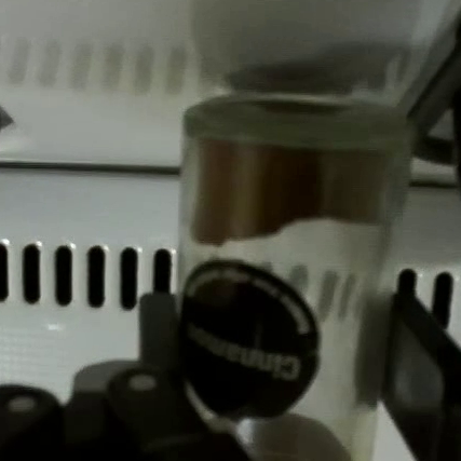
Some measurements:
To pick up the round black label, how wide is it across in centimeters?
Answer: ~2.6 centimeters.
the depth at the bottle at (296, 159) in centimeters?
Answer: ~13.5 centimeters.
